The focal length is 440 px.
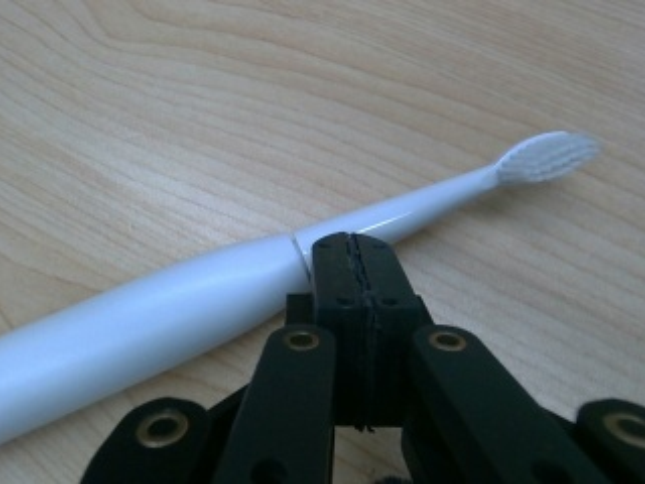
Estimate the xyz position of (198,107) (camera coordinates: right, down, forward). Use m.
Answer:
(-0.043, -0.046, 0.149)

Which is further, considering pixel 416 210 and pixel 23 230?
pixel 23 230

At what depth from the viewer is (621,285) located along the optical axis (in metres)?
0.120

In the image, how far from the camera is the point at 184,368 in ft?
0.390

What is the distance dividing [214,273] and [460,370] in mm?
58

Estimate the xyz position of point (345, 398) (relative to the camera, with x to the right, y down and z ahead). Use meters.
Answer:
(0.004, 0.027, 0.077)

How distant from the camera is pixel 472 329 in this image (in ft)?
0.387

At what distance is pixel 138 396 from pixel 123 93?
0.103 m

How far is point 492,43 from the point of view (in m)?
0.151

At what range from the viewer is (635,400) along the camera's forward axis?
109 millimetres

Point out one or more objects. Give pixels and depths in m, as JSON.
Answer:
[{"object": "electric toothbrush", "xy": [138, 313], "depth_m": 0.109}]

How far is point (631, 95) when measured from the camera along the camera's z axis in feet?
0.460

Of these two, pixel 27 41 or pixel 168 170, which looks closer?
pixel 168 170

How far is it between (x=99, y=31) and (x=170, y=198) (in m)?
0.082

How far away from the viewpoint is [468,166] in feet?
0.443

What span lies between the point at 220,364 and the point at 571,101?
0.134 meters

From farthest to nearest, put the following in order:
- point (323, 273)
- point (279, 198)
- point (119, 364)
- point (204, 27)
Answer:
1. point (204, 27)
2. point (279, 198)
3. point (119, 364)
4. point (323, 273)

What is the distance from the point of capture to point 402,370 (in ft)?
0.251
